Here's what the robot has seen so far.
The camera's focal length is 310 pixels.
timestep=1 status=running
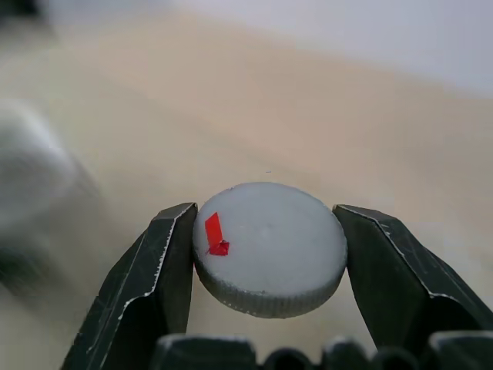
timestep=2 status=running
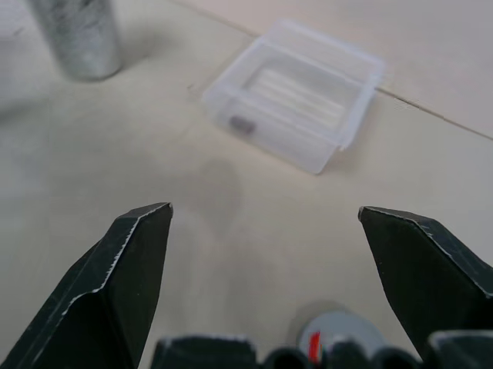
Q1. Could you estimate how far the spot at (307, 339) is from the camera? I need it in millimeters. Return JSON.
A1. {"answer_mm": 166}

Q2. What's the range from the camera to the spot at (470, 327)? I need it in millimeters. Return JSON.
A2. {"answer_mm": 59}

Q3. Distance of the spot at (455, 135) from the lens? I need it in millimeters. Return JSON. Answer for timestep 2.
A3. {"answer_mm": 285}

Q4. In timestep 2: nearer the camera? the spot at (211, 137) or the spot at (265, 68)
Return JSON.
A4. {"answer": "spot at (211, 137)"}

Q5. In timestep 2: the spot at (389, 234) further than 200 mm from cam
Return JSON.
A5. {"answer": false}

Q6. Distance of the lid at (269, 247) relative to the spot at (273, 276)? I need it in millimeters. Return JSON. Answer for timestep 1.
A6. {"answer_mm": 8}

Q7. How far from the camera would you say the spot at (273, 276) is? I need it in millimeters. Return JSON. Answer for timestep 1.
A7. {"answer_mm": 76}

